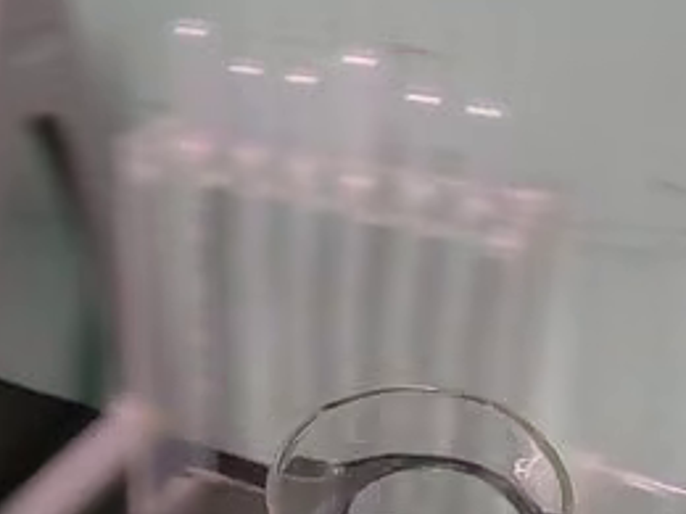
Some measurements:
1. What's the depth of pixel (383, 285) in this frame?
About 0.450 m from the camera.
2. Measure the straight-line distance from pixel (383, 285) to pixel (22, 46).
Estimated: 0.176 m.
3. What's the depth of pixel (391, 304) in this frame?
Its depth is about 0.452 m.
